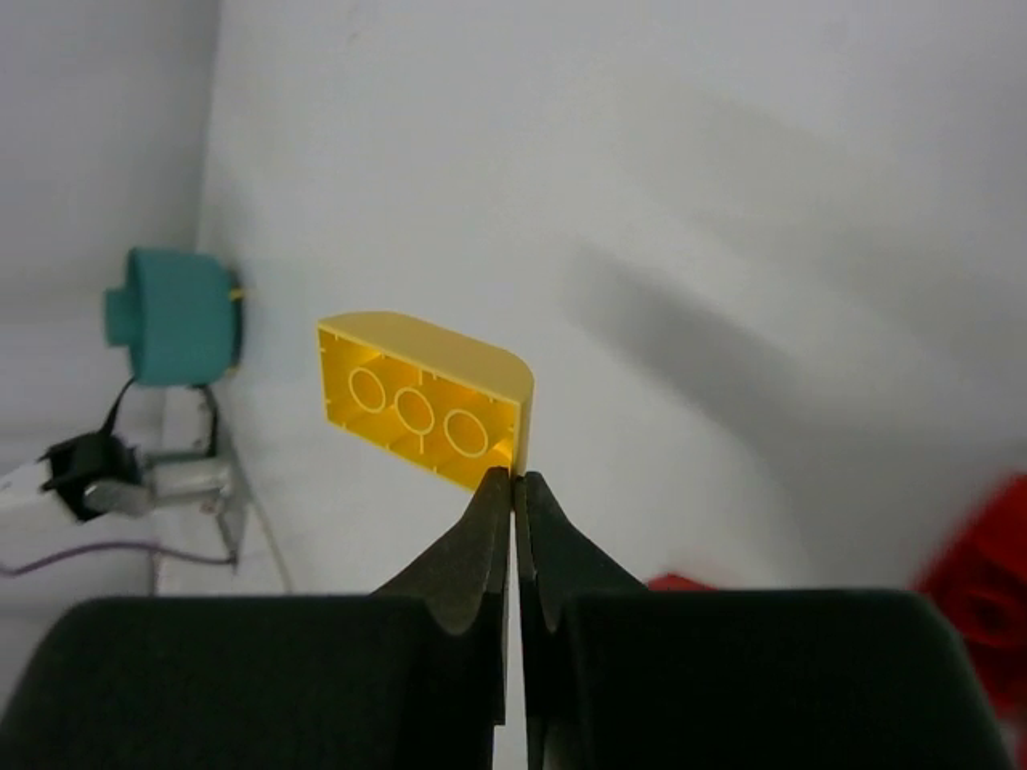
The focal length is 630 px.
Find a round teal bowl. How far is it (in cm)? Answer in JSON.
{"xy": [177, 320], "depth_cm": 62.4}
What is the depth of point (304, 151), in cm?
52.1
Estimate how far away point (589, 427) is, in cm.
28.2
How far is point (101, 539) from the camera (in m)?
1.092
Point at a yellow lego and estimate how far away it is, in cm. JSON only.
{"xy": [440, 397], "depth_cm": 15.3}
